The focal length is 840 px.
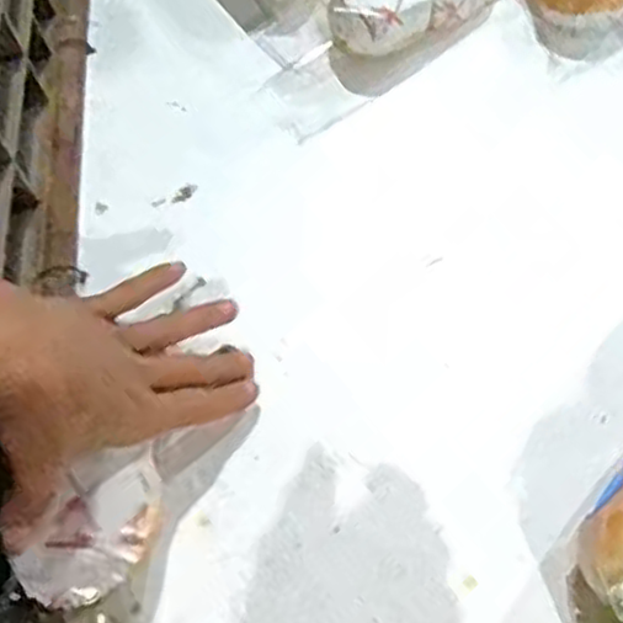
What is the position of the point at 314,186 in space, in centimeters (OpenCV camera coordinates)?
(0.2, -8.9, 59.4)

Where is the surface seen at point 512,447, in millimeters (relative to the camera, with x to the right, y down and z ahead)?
(118, 79, 492)

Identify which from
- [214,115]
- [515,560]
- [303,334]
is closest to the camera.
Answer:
[515,560]

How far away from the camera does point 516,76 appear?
0.619 meters

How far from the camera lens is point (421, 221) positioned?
57.0 cm

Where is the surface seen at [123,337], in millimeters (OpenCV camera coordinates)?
(-98, 13, 457)

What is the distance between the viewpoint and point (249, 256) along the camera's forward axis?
57.6 centimetres

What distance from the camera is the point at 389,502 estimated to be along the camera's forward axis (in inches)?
19.18

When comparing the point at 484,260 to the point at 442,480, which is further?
the point at 484,260

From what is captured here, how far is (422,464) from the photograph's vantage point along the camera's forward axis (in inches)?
19.45

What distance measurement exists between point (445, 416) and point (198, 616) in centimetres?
17.3

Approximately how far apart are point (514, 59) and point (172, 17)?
0.280m

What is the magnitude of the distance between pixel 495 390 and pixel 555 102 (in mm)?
235

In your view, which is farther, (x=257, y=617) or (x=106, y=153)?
(x=106, y=153)

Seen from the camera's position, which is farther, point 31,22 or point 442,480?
point 31,22

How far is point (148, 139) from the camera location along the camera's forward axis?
0.628 metres

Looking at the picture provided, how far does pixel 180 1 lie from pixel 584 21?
1.085 ft

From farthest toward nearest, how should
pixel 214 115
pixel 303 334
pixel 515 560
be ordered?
pixel 214 115 > pixel 303 334 > pixel 515 560

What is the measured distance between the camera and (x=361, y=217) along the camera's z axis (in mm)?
578

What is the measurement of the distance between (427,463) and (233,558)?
0.120m

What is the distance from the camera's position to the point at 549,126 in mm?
590

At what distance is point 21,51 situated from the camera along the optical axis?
2.031 feet

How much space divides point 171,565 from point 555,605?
0.209 m
